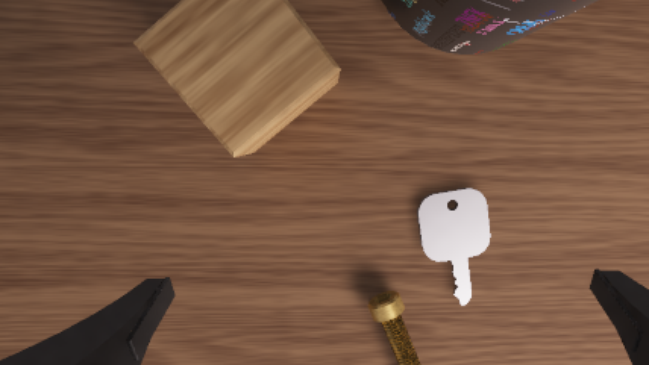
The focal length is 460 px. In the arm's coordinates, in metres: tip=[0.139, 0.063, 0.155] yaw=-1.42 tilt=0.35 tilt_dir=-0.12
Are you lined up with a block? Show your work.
Block: pixel (240, 55)
Going straight down, the gripper lands at: (363, 232)
Gap right in the image ≈ -0.033 m
Gap up in the image ≈ 0.056 m
Image right, in the arm's axes = (cos(yaw), sin(yaw)) = (cos(-1.42), sin(-1.42)) = (0.150, -0.989)
Image up, in the arm's axes = (-sin(yaw), cos(yaw)) = (0.989, 0.150)
Move = gap right × image right + gap up × image up = -0.033 × (0.150, -0.989) + 0.056 × (0.989, 0.150) = (0.050, 0.041) m
New position = tip + move = (0.139, 0.063) + (0.050, 0.041) = (0.189, 0.104) m
Distance to move = √(0.050² + 0.041²) = 0.065 m
Lined up (within 0.02 m)? 0.065 ≥ 0.02, so no
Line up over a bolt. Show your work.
Bolt: pixel (399, 341)
Going straight down, the gripper lands at: (363, 232)
Gap right in the image ≈ 0.011 m
Gap up in the image ≈ -0.039 m
Image right, in the arm's axes = (cos(yaw), sin(yaw)) = (cos(-1.42), sin(-1.42)) = (0.150, -0.989)
Image up, in the arm's axes = (-sin(yaw), cos(yaw)) = (0.989, 0.150)
Move = gap right × image right + gap up × image up = 0.011 × (0.150, -0.989) + (-0.039) × (0.989, 0.150) = (-0.037, -0.017) m
New position = tip + move = (0.139, 0.063) + (-0.037, -0.017) = (0.102, 0.046) m
Distance to move = √((-0.037)² + (-0.017)²) = 0.041 m
Lined up already (within 0.02 m)? 0.041 ≥ 0.02, so no
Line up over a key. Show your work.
Key: pixel (455, 232)
Going straight down, the gripper lands at: (363, 232)
Gap right in the image ≈ 0.033 m
Gap up in the image ≈ 0.000 m
Image right, in the arm's axes = (cos(yaw), sin(yaw)) = (cos(-1.42), sin(-1.42)) = (0.150, -0.989)
Image up, in the arm's axes = (-sin(yaw), cos(yaw)) = (0.989, 0.150)
Move = gap right × image right + gap up × image up = 0.033 × (0.150, -0.989) + 0.000 × (0.989, 0.150) = (0.005, -0.033) m
New position = tip + move = (0.139, 0.063) + (0.005, -0.033) = (0.144, 0.030) m
Distance to move = √(0.005² + (-0.033)²) = 0.033 m
Lined up already (within 0.02 m)? 0.033 ≥ 0.02, so no
